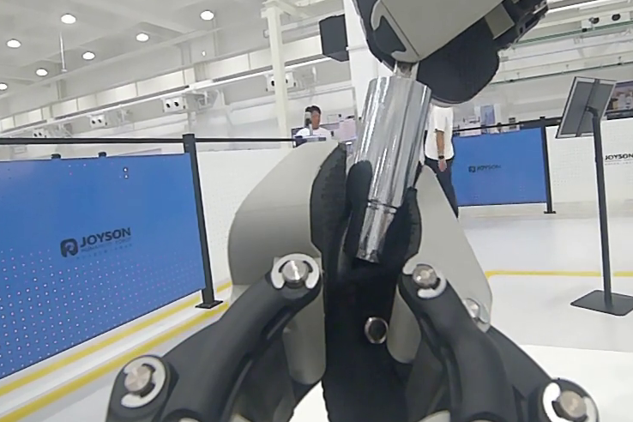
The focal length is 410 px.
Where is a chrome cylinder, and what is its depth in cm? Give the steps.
Position in the image: (397, 104)
Opposite edges: (368, 261), (401, 76)
Apparent size = √((401 − 368)² + (261 − 76)²) = 188 px
Real size ≈ 5.1 cm
Distance = focal length × real size / apparent size = 410 × 5.1 / 188 = 11.1 cm
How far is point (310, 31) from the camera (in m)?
5.970
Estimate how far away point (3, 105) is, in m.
6.060
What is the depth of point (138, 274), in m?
2.393
